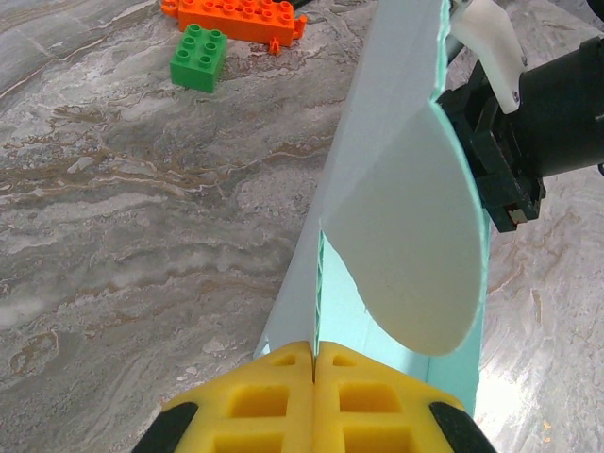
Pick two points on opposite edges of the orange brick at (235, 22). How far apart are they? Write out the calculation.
Actual size ≈ 11.6 cm
Opposite edges: (167, 13), (303, 31)
Size in pixels = sqrt((303 - 167)^2 + (31 - 13)^2) = 137 px
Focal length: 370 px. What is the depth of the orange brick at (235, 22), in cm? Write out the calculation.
Distance from the camera = focal length * actual size / size in pixels = 370 * 11.6 / 137 = 31.3 cm
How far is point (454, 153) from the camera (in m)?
0.074
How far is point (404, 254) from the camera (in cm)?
8.9
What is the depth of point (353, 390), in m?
0.070
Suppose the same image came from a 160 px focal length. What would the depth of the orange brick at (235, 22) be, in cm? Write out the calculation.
Distance from the camera = focal length * actual size / size in pixels = 160 * 11.6 / 137 = 13.5 cm
